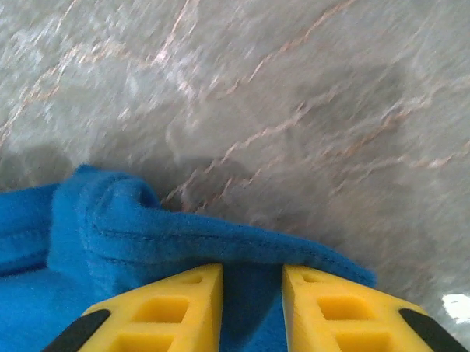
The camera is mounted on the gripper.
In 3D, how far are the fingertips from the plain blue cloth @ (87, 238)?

Approx. 51mm.

